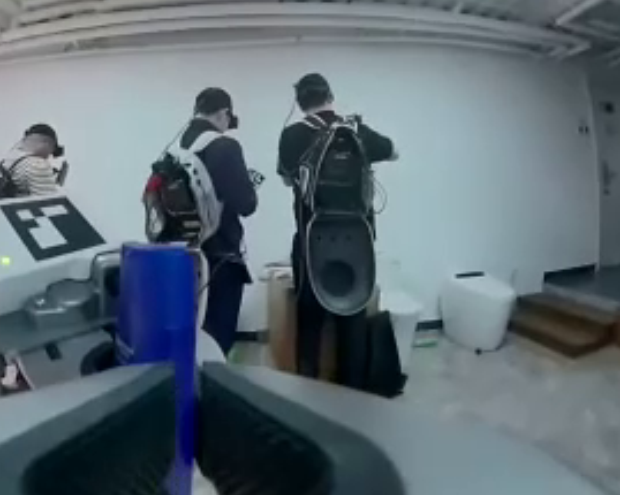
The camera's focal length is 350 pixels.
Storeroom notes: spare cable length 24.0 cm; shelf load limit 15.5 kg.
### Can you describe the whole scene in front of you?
I see a white-walled room with a pale floor, where three people in dark caps stand facing mostly away from me, each wearing a backpack. A blue object is close to me between two dark gripper jaws, and a panel with a black-and-white square marker is on the left. Farther back on the right there is a white rounded fixture like a toilet beside some brown steps.

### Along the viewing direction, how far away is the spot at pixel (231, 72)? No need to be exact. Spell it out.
Two hundred sixty-two centimetres

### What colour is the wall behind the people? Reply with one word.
White

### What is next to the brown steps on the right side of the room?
A white rounded fixture that looks like a toilet is next to the brown steps.

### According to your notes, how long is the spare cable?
24.0 cm

